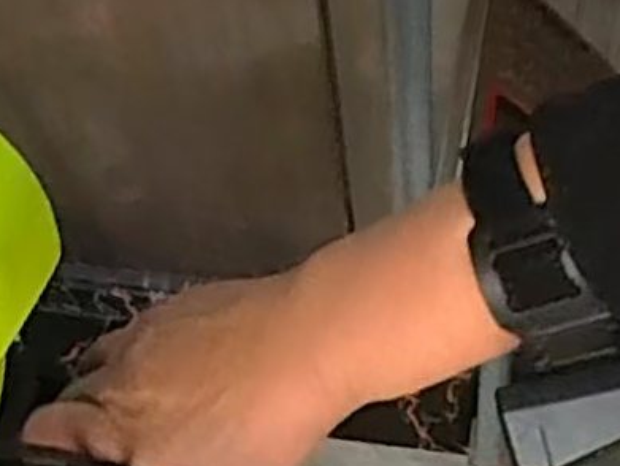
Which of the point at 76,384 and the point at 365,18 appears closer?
the point at 76,384

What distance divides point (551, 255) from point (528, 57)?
0.466 metres

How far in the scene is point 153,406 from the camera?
360mm

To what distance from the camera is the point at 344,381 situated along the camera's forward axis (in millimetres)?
344

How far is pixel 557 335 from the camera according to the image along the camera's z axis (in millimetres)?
319

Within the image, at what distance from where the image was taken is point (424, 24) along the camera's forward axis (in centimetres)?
88.7

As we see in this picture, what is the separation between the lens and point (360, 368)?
340 millimetres

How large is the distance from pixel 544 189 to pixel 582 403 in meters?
0.068

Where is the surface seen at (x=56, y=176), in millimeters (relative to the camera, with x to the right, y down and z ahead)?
(-352, -76, 1468)

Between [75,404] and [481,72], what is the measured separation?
444 mm

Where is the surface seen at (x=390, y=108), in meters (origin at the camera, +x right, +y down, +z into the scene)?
(0.076, -0.115, 0.968)

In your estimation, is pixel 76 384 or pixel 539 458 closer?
pixel 539 458

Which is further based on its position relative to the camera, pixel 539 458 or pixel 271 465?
pixel 271 465

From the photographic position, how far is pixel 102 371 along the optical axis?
0.380m

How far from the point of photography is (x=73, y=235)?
1503 mm

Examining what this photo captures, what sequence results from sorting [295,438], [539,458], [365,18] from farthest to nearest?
1. [365,18]
2. [295,438]
3. [539,458]

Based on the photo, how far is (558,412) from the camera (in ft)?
1.033

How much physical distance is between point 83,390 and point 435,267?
0.471 feet

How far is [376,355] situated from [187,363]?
0.228 feet

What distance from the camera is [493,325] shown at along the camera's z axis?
318mm

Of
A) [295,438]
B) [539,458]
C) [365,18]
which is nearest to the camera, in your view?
[539,458]

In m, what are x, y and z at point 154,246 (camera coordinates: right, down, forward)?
(-0.222, 0.021, 1.496)

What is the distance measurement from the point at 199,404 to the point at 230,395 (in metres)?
0.012
